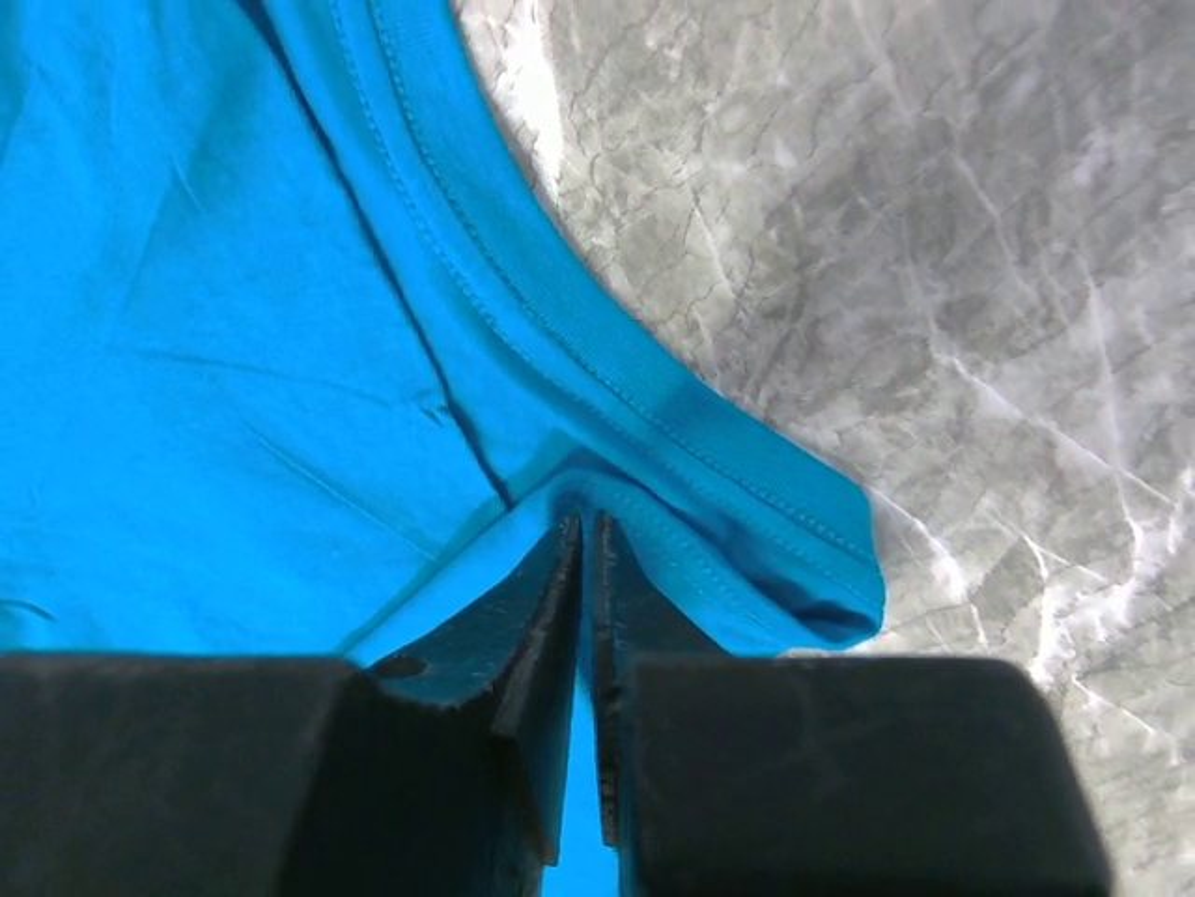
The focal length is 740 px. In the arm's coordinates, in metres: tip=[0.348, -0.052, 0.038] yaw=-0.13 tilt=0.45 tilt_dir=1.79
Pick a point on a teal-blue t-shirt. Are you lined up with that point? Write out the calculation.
Teal-blue t-shirt: at (318, 372)
Where the gripper would land: (604, 489)
Gap right in the picture ≈ -0.066 m
Gap up in the picture ≈ 0.024 m
Picture right, in the arm's axes = (cos(yaw), sin(yaw)) = (cos(-0.13), sin(-0.13)) = (0.992, -0.130)
Picture up, in the arm's axes = (-sin(yaw), cos(yaw)) = (0.130, 0.992)
Move = gap right · picture right + gap up · picture up = -0.066 · (0.992, -0.130) + 0.024 · (0.130, 0.992) = (-0.062, 0.032) m
Target = tip + move = (0.348, -0.052) + (-0.062, 0.032) = (0.286, -0.020) m
Distance to move = √((-0.062)² + 0.032²) = 0.070 m
Lined up (within 0.02 m)? 0.070 ≥ 0.02, so no
